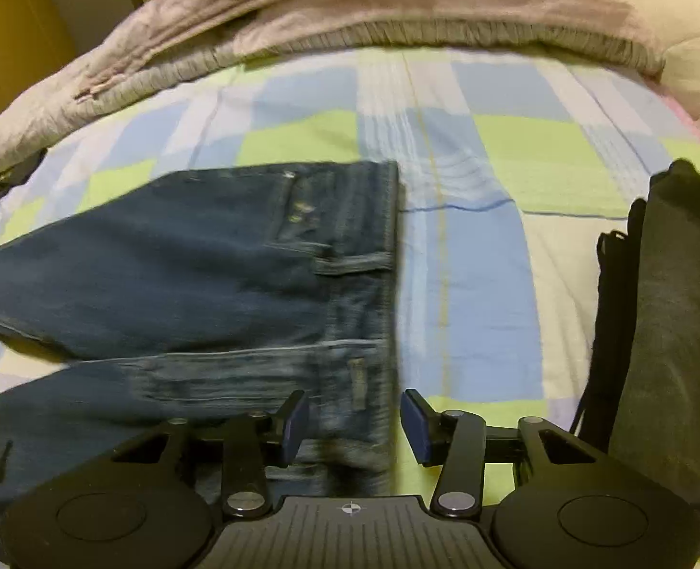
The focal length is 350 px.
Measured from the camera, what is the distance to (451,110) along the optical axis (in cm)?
41.9

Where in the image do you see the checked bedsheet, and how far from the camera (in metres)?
(472,171), 0.349 metres

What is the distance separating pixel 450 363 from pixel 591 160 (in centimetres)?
32.1

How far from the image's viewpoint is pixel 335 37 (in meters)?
0.538

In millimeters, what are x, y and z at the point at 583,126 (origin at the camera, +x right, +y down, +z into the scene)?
(315, -223, 381)

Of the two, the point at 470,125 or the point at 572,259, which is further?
the point at 470,125

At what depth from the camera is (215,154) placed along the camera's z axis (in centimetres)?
43.6

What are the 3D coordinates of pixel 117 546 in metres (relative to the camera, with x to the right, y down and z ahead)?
(-0.037, 0.040, 0.036)

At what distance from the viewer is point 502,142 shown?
14.69 inches

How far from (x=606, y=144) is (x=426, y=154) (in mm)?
255

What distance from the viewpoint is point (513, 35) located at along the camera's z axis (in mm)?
443

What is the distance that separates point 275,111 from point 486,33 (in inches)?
14.60

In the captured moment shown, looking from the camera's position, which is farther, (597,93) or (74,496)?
(597,93)

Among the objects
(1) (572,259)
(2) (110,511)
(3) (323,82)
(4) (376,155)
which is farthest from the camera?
(3) (323,82)

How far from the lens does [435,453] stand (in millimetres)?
90

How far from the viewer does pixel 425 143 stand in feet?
1.257

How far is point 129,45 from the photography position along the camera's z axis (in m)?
0.550

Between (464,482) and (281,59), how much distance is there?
719 millimetres
